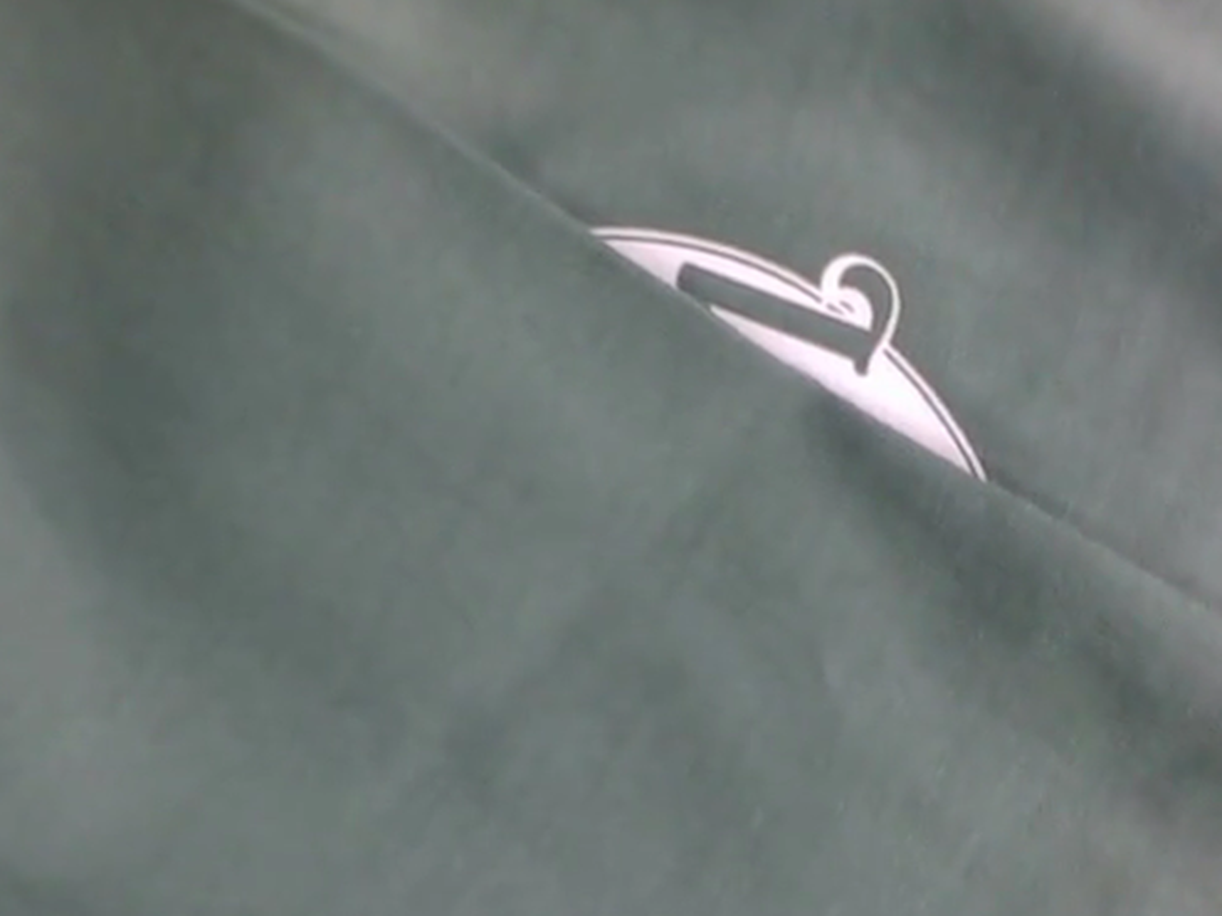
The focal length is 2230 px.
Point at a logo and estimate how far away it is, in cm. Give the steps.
Position in the image: (818, 324)
Opposite edges: (785, 361), (851, 255)
Size in the image = sqrt((851 - 785)^2 + (361 - 255)^2) = 125 px
Actual size ≈ 1.3 cm
Depth = focal length * actual size / size in the image = 2230 * 1.3 / 125 = 23.2 cm
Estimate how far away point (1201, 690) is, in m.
0.226
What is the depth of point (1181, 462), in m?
0.230
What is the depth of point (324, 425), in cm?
22.0
